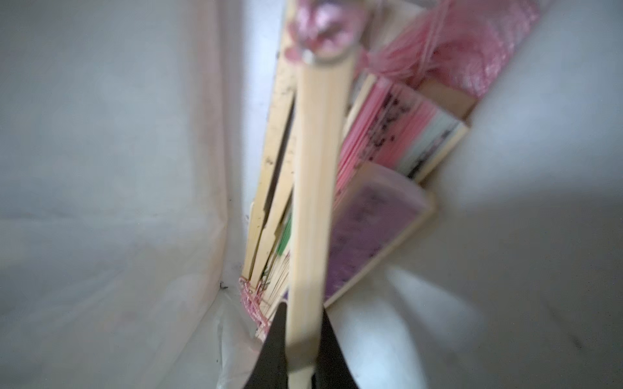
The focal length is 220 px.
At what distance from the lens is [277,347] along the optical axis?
0.07m

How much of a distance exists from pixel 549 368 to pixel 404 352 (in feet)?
0.17

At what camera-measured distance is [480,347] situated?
8.3 centimetres

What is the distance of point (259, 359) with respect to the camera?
0.07m

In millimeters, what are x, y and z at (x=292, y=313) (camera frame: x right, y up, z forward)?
(-4, -35, 67)

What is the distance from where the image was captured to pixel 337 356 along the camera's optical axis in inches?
2.56

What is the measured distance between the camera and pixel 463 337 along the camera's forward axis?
0.09m

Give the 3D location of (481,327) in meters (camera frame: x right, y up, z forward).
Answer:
(0.067, -0.048, 0.083)

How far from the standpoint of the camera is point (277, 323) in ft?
0.26

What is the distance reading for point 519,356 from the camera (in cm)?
7.4

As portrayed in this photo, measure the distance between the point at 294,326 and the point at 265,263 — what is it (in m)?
0.11

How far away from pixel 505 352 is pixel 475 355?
1.0 cm

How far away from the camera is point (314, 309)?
68 mm

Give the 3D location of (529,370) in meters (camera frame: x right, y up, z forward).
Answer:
(0.074, -0.054, 0.071)

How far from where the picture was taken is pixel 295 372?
0.07 metres
